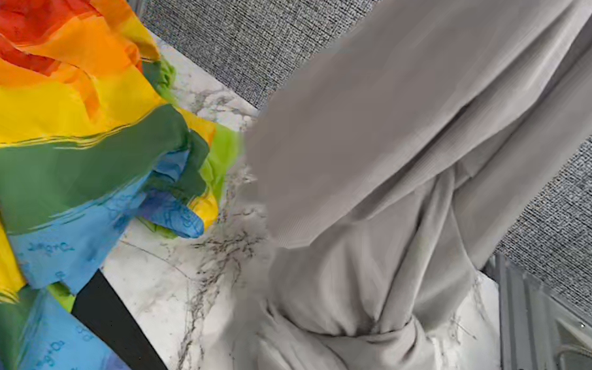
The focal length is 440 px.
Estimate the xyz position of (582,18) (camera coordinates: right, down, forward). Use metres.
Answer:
(0.118, -0.067, 0.209)

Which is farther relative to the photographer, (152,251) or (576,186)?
(576,186)

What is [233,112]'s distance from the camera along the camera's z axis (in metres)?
0.64

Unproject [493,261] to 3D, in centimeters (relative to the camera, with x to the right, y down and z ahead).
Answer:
(30.0, 11.2, 75.6)

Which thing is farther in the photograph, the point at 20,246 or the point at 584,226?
the point at 584,226

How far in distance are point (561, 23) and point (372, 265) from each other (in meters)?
0.16

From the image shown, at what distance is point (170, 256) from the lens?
1.380 ft

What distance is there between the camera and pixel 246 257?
0.47m

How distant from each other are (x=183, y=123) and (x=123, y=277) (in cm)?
14.4

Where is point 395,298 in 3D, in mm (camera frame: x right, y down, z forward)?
(61, 68, 299)

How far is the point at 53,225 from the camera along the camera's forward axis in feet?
0.91

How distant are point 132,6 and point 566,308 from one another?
846 millimetres

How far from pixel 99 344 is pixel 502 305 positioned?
1.850 feet

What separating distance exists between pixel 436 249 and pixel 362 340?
0.270 feet

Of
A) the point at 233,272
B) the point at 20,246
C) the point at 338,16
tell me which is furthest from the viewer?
the point at 338,16

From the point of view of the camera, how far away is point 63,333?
27.6 cm

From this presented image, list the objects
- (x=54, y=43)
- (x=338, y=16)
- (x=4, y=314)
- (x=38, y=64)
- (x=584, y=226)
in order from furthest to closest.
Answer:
(x=584, y=226) > (x=338, y=16) > (x=54, y=43) > (x=38, y=64) > (x=4, y=314)

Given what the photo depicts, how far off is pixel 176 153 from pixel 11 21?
0.588 ft

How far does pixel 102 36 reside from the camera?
39.6 centimetres

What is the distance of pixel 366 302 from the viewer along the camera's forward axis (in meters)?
0.31

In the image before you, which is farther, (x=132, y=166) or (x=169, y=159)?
(x=169, y=159)

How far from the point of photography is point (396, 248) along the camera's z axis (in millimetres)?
288

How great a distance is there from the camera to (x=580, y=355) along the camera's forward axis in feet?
2.16
